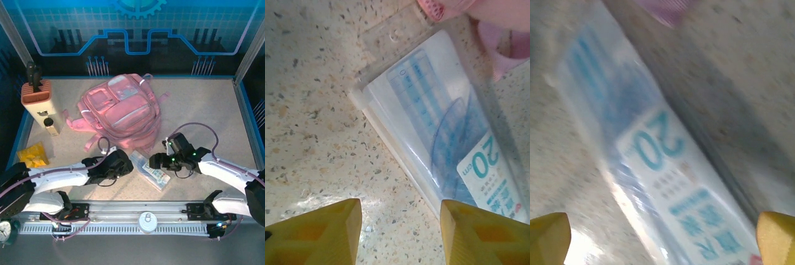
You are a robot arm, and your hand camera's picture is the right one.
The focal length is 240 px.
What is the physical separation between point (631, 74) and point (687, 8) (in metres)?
0.05

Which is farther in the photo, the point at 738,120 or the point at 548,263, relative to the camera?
the point at 738,120

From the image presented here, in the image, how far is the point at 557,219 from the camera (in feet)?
0.28

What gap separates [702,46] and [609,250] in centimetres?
16.8

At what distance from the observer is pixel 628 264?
7.21 inches

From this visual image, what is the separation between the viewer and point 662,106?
0.14 m

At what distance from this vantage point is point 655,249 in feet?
0.54

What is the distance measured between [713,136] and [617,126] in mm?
69

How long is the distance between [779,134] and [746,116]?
17mm

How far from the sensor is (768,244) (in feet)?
0.28

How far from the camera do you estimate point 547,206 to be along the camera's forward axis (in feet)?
0.78

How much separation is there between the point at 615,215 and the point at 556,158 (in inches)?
3.05

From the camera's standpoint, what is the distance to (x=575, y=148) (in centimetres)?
19.8

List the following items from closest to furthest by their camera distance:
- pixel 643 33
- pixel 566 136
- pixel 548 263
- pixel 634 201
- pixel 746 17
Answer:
pixel 548 263 → pixel 746 17 → pixel 643 33 → pixel 634 201 → pixel 566 136

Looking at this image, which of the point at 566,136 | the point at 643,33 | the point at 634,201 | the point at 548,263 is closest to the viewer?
the point at 548,263

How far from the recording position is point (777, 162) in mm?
114

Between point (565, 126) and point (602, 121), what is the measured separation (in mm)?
45

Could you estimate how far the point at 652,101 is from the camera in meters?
0.15

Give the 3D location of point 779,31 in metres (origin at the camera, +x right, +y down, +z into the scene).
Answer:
(0.051, -0.044, 0.106)

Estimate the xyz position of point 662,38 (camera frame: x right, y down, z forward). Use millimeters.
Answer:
(0, -53, 138)

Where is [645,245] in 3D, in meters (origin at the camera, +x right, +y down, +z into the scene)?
(-0.012, 0.079, 0.169)

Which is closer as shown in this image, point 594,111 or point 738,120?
point 738,120

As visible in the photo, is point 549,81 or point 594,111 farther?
point 549,81
